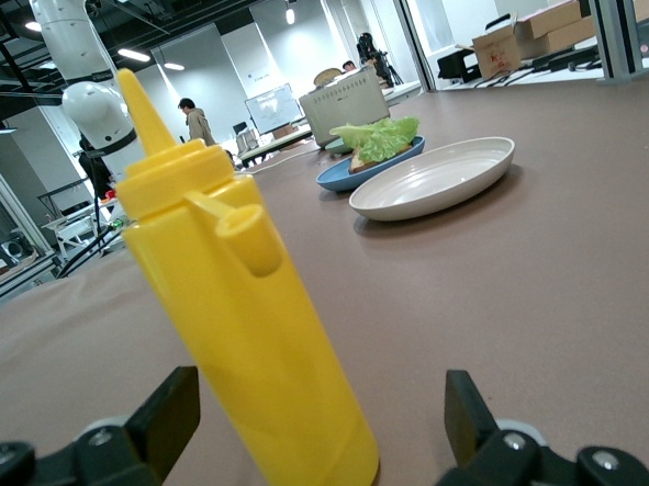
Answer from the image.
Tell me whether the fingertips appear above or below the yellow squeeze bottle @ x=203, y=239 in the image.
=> below
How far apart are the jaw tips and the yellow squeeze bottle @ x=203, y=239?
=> about 3.0 inches
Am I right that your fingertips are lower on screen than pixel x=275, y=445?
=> no
